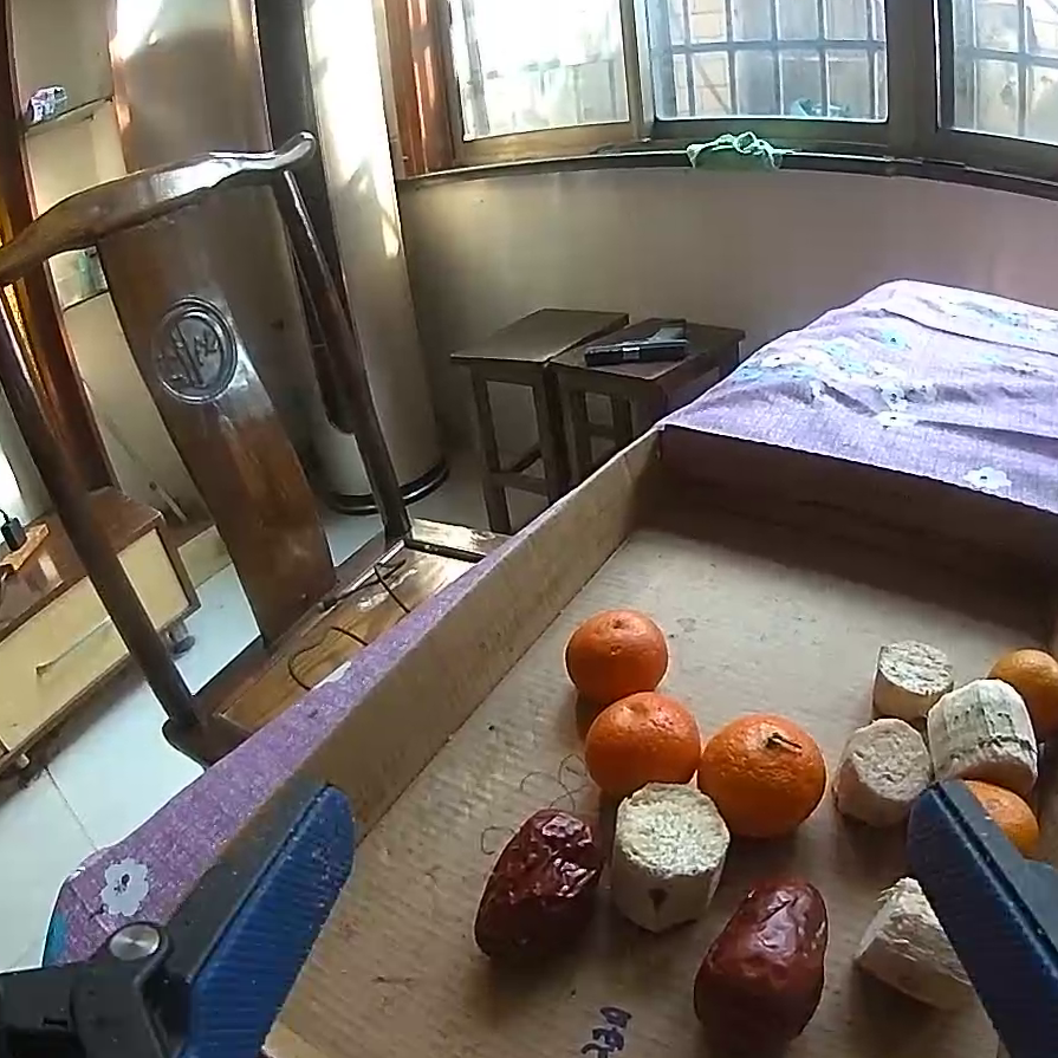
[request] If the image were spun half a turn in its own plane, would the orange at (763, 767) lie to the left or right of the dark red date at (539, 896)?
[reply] left
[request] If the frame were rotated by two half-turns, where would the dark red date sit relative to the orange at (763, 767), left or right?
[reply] left
